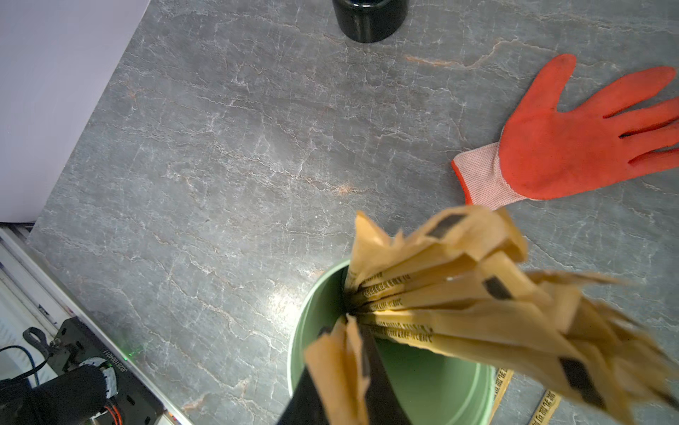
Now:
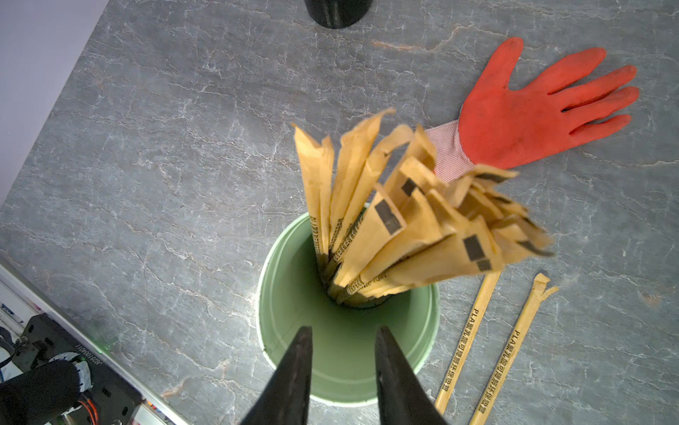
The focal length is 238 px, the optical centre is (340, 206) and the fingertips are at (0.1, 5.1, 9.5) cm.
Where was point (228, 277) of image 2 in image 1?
[251, 294]
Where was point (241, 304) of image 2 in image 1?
[262, 323]
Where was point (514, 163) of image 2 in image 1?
[562, 193]
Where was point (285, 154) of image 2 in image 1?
[311, 172]
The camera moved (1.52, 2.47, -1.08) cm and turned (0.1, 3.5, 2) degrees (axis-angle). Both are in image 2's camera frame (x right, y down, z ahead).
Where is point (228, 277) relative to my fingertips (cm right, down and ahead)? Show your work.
In image 1: (251, 294)
Lens distortion: small
Corrected for the turn = (251, 294) rotated by (-0.1, -3.5, -2) degrees = (237, 300)
Disparity in y = 300 - 277 = 23 px
Pixels from centre = 300 - 206 = 94 px
Depth = (focal length * move down - pixels from centre * move ahead) / disparity = (238 * 2.47 - 94 * (-1.08)) / 23 = (587.86 - (-101.52)) / 23 = 689.38 / 23 = 30.0 cm
Right of the camera ≈ -14.1 cm
Down from the camera ≈ 8.3 cm
Offset = (right, down, depth) - fingertips = (-14.1, 8.3, 30.0) - (0.1, 5.1, 9.5) = (-14.2, 3.2, 20.5) cm
Is that point where the fingertips would close? no
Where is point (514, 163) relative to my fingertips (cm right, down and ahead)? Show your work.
In image 1: (562, 193)
Lens distortion: small, but non-square pixels can throw off triangulation
Depth ≈ 26.1 cm
Right of the camera ≈ 19.0 cm
Down from the camera ≈ -4.4 cm
Offset = (right, down, depth) - fingertips = (19.0, -4.4, 26.1) - (0.1, 5.1, 9.5) = (18.9, -9.5, 16.6) cm
Is that point where the fingertips would close? no
